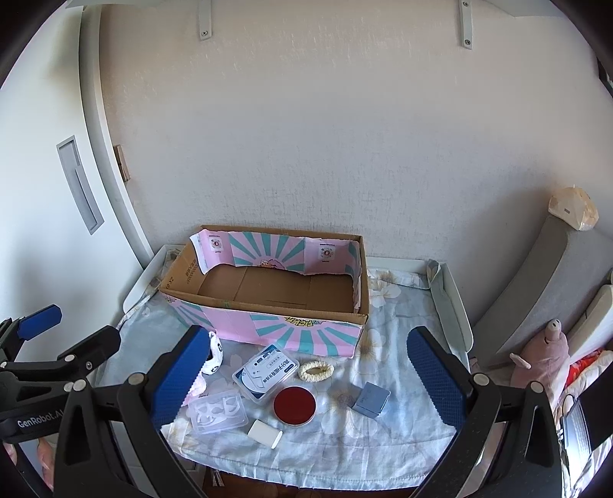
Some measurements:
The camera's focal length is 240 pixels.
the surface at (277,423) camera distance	28 cm
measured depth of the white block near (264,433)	26 cm
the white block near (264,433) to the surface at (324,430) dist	8 cm
